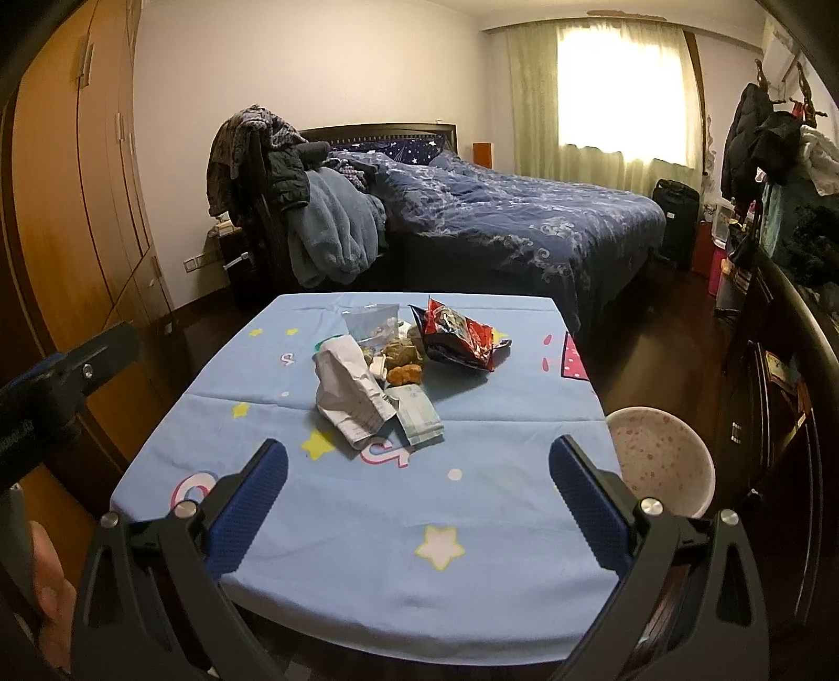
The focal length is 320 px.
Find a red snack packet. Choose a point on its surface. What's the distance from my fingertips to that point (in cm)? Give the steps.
Where the fingertips would meet: pixel (423, 436), depth ≈ 12.9 cm
Red snack packet: pixel (456, 336), depth ≈ 38.7 cm
Ahead = object depth - fingertip depth = 38.7 - 12.9 = 25.8 cm
Right of the fingertips ≈ 4.2 cm
Down from the fingertips ≈ -5.1 cm
Total distance = √(ahead² + right² + down²) = √(25.8² + 4.2² + (-5.1)²) = 26.6 cm
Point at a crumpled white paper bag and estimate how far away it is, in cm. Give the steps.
Position in the image: (349, 391)
Opposite edges: (320, 346), (373, 436)
Size in pixels = √((373 - 320)² + (436 - 346)²) = 104 px
True size ≈ 11.3 cm
Depth = focal length × true size / size in pixels = 320 × 11.3 / 104 = 34.8 cm
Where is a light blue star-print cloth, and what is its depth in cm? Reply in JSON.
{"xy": [367, 519], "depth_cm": 24.6}
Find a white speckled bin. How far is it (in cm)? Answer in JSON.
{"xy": [658, 461], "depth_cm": 42.2}
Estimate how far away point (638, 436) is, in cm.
43.6
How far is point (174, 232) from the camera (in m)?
1.589
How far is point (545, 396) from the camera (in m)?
0.358
